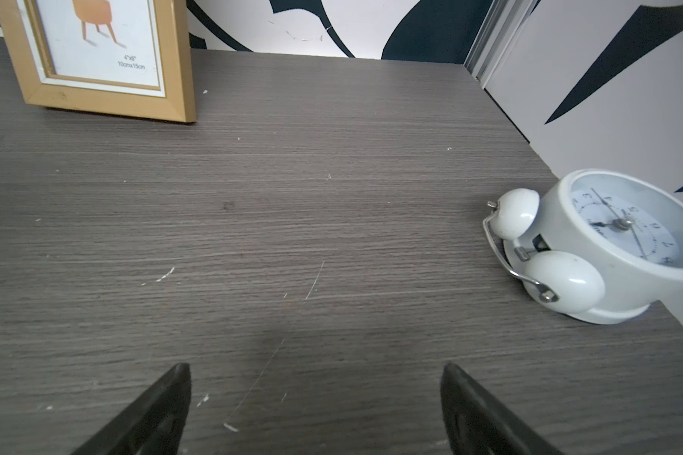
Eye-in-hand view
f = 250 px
Straight-line distance, gripper fingertips to the white alarm clock at pixel (600, 245), in meters?

About 0.163 m.

